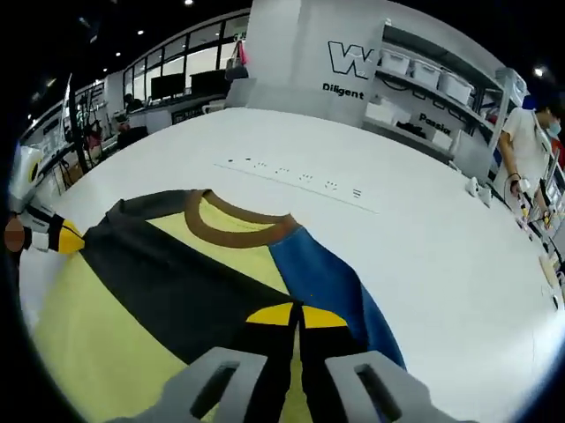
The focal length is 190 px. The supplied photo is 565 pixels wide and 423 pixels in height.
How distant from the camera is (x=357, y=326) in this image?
0.121 m

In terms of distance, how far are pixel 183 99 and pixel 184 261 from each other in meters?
2.519

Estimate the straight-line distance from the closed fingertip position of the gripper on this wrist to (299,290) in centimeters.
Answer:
1.9

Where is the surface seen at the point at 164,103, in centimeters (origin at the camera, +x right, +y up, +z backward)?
(-156.2, 142.9, -151.3)

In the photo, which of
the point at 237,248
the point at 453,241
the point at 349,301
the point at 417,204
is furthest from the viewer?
the point at 417,204

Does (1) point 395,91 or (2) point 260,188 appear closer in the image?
(2) point 260,188

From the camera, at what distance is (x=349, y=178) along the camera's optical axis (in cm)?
31.6

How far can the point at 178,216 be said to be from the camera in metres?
0.193

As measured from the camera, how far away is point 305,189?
26.9cm

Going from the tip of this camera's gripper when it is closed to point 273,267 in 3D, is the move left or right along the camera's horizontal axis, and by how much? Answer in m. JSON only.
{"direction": "left", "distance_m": 0.029}

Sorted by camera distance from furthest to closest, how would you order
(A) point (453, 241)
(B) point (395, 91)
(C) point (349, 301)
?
1. (B) point (395, 91)
2. (A) point (453, 241)
3. (C) point (349, 301)

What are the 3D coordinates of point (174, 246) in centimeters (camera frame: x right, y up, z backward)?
(-12.1, -2.6, -16.0)

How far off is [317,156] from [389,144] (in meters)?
0.425

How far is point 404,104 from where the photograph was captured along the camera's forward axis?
166.5 cm

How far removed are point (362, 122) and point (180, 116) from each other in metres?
1.931

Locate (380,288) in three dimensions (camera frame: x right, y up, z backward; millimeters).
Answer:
(85, -66, -158)

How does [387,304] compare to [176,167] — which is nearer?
[387,304]

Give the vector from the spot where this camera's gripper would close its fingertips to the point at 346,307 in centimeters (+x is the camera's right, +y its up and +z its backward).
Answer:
(3.2, -1.4, -0.7)

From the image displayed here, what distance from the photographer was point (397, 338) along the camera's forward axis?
0.389 ft

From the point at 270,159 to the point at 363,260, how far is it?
248mm

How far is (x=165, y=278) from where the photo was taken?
5.29 inches

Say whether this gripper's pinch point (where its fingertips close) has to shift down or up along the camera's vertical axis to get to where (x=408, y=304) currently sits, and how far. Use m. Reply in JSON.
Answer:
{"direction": "down", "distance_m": 0.027}

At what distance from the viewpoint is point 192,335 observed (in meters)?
0.103

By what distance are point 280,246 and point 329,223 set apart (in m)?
0.073

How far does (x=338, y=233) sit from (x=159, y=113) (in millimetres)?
2258

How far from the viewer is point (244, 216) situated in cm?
20.7
